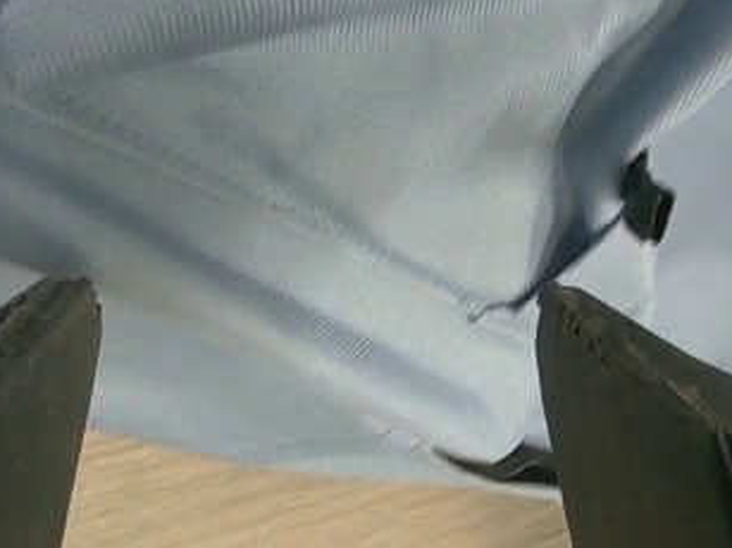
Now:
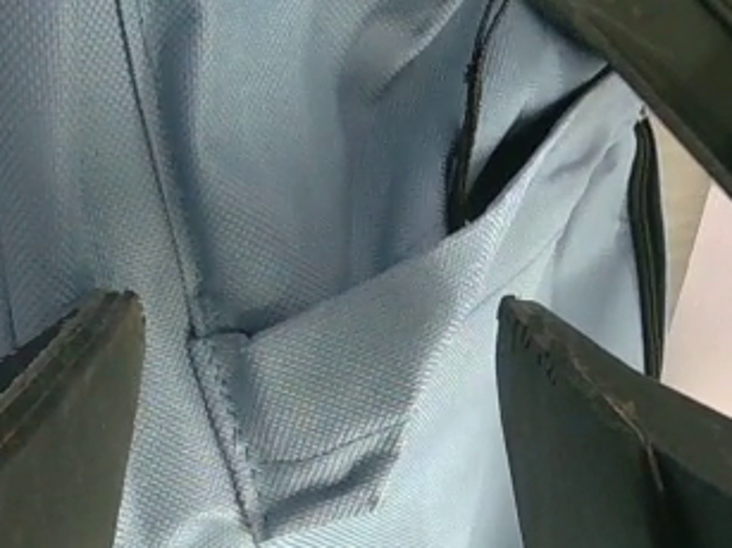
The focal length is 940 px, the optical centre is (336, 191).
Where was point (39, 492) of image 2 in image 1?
on the gripper
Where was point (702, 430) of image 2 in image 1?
on the gripper
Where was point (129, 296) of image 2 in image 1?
on the gripper
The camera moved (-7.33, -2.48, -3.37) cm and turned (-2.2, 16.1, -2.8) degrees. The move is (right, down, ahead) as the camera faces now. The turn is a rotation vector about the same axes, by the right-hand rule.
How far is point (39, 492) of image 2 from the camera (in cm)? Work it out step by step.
In image 1: it moves with the camera, so can't triangulate
Estimated depth: about 9.2 cm
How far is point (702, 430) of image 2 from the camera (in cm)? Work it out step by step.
In image 1: it moves with the camera, so can't triangulate
Estimated depth: about 8.8 cm
